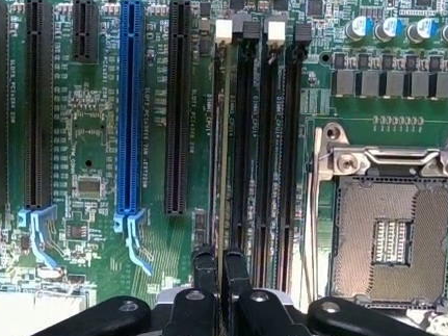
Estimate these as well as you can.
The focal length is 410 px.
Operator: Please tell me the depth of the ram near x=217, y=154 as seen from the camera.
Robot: around 18.0 cm
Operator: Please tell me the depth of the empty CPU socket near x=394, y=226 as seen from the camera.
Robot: around 17.9 cm
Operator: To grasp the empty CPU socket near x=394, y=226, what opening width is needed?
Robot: around 4.7 cm
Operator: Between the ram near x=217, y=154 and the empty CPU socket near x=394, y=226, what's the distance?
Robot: around 8.4 cm
